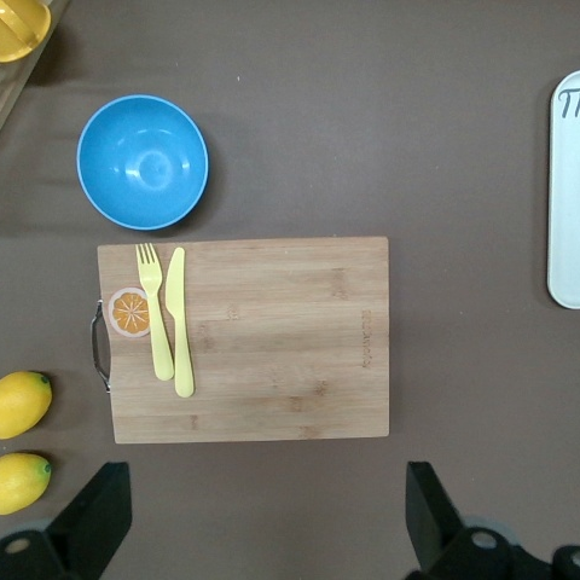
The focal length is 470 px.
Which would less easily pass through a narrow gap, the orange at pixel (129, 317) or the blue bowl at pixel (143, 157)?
the blue bowl
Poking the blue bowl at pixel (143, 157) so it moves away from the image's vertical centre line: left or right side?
right
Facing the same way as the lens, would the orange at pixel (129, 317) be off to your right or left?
left
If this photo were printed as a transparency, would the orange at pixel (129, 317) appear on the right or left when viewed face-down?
right
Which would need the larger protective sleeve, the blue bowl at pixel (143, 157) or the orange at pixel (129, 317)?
the blue bowl
